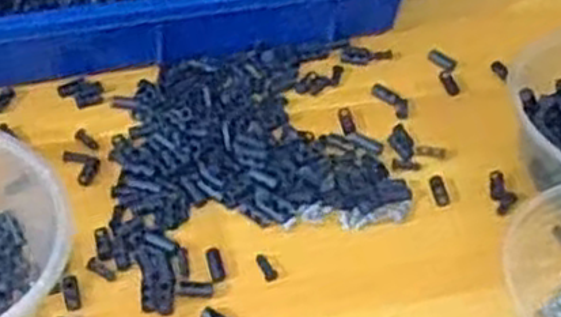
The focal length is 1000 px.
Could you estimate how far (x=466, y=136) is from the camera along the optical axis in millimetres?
626

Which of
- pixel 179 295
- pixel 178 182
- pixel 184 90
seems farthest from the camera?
pixel 184 90

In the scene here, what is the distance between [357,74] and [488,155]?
3.97 inches

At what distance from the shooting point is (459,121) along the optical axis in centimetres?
63.6

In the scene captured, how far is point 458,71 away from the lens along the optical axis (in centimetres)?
67.6

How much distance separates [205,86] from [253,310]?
0.172 metres

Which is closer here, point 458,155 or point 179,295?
point 179,295

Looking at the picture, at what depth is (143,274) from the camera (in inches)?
20.37

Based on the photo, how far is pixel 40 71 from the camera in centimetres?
61.9

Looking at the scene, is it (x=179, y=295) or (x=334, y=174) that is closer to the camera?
(x=179, y=295)

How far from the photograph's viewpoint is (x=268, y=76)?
646mm

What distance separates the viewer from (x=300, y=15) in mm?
664

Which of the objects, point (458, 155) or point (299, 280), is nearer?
point (299, 280)

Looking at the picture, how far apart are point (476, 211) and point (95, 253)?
0.217 m

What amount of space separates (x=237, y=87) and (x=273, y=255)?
135mm

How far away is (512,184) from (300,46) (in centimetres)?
16.4

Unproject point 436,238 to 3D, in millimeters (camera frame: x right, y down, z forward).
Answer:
(85, 44, 561)

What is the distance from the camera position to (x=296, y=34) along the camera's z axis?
0.665m

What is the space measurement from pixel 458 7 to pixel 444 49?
53 millimetres

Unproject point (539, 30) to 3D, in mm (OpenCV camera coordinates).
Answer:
(183, -91, 726)

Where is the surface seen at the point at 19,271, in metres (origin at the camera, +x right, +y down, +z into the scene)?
(-0.134, 0.058, 0.504)

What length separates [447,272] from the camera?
546 millimetres

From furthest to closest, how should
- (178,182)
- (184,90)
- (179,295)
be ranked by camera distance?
(184,90) > (178,182) > (179,295)
